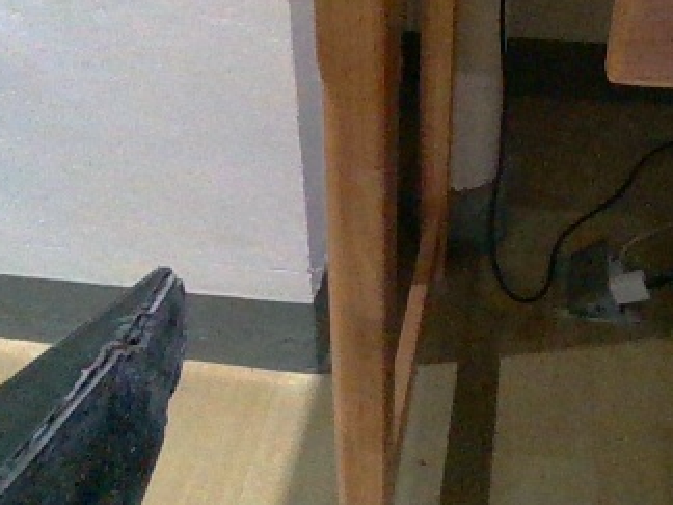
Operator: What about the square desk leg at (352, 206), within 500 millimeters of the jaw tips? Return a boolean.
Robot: True
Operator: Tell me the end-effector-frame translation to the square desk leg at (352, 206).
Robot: Left: 58 millimeters; down: 201 millimeters; forward: 308 millimeters
